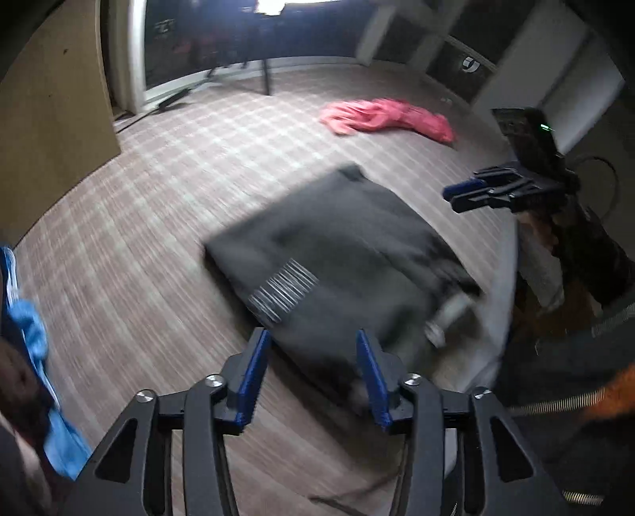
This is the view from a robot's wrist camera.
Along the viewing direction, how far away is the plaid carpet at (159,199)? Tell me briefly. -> Maybe 24.6cm.
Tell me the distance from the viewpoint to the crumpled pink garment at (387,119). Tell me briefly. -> Roughly 44.0cm.
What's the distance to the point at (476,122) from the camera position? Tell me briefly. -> Estimated at 86.1cm.
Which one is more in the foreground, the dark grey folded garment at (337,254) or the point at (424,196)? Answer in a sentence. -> That's the dark grey folded garment at (337,254).
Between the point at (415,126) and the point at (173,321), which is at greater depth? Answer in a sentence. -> The point at (415,126) is deeper.
